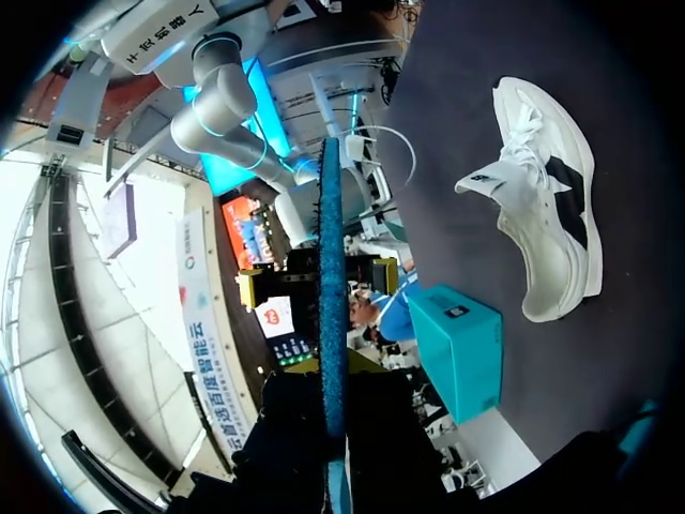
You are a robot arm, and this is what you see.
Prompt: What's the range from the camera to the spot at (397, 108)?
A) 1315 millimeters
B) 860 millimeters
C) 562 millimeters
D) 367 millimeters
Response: C

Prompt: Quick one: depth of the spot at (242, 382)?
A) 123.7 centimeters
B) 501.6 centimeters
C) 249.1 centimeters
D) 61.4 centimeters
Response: B

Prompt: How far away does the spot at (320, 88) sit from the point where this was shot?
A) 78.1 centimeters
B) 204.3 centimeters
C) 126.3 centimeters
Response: B

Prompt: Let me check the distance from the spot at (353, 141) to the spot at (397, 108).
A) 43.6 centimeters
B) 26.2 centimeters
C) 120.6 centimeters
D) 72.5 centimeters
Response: C

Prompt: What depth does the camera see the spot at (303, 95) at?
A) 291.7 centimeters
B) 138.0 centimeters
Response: A

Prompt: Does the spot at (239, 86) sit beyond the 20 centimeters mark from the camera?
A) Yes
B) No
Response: A

